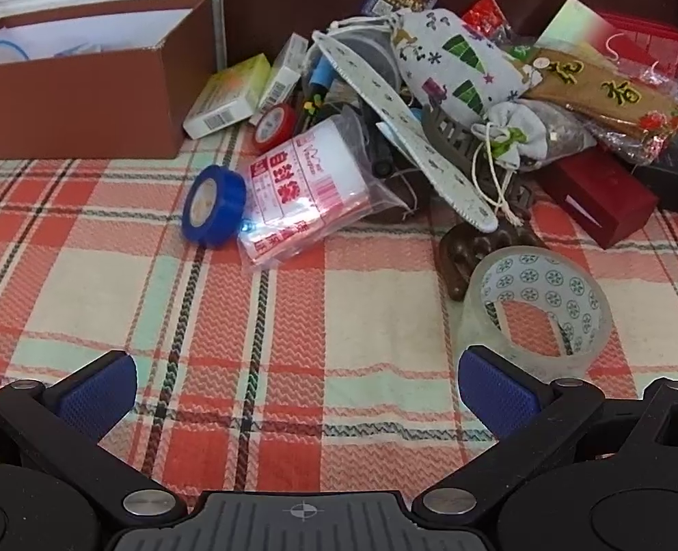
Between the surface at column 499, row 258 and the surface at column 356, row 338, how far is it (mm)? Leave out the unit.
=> 99
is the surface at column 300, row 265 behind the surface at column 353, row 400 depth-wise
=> Yes.
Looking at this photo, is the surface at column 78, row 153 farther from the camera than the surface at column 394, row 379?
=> Yes.
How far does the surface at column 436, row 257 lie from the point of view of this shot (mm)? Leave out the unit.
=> 358
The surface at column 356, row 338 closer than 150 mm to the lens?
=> No.
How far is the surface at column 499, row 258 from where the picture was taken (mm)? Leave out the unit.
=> 300
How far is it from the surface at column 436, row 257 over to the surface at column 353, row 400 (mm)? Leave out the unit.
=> 128
